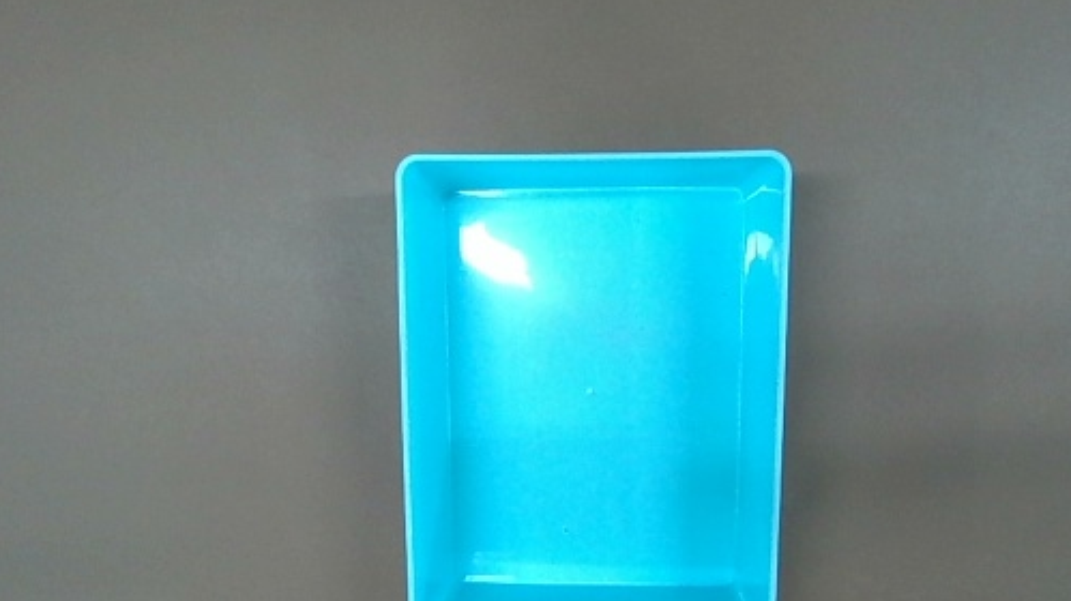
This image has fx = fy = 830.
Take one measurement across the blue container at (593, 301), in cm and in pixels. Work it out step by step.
Actual span: about 24.5 cm
Opposite edges: (402, 403), (782, 403)
Apparent span = 782 - 402 = 380 px
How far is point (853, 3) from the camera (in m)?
0.58
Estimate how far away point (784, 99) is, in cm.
58.9
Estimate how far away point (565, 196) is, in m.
0.60
